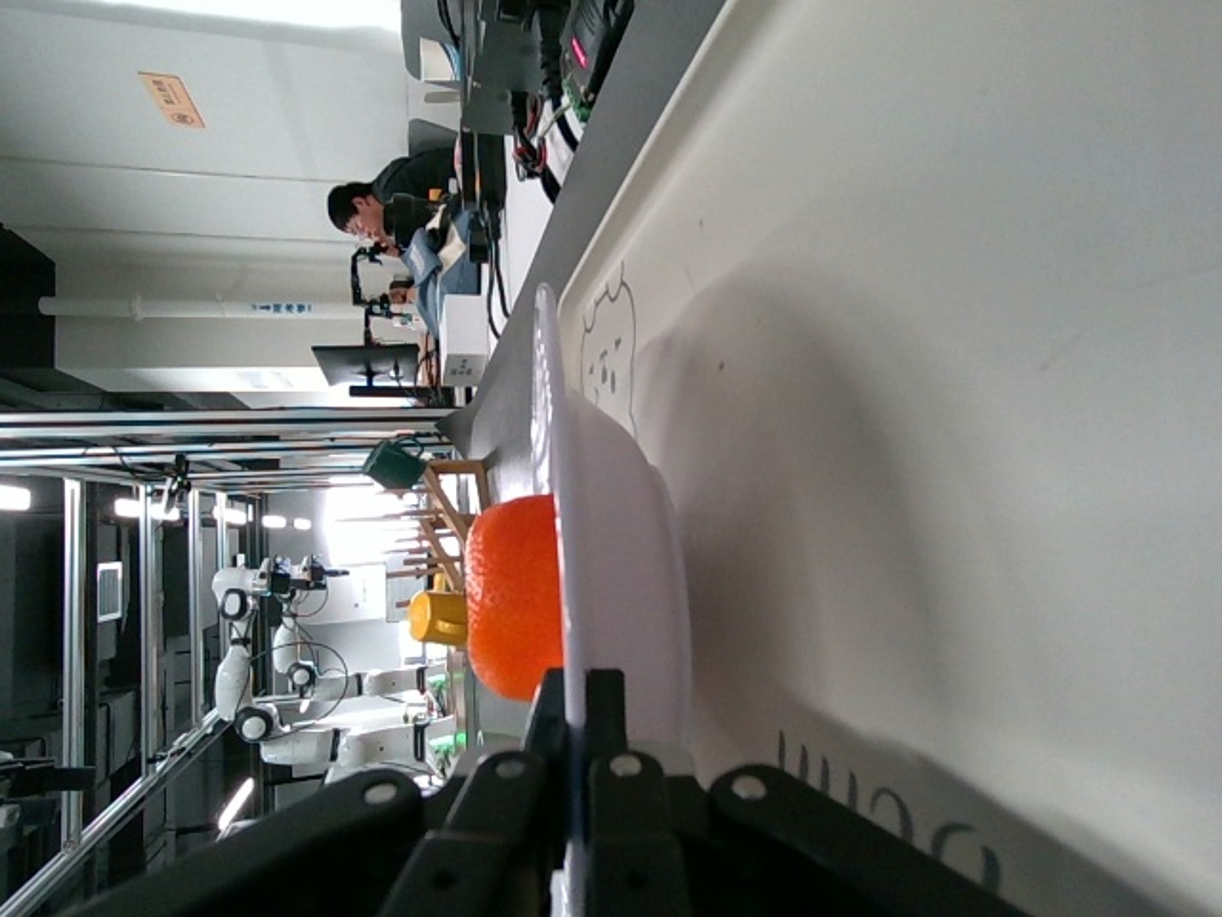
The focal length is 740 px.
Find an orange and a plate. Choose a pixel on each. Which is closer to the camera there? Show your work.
Orange: at (516, 644), depth ≈ 19.4 cm
Plate: at (621, 554), depth ≈ 16.8 cm
Comparison: 16.8 < 19.4
Closer: plate
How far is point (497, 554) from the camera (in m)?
0.203
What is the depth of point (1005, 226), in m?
0.113
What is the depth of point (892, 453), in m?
0.142
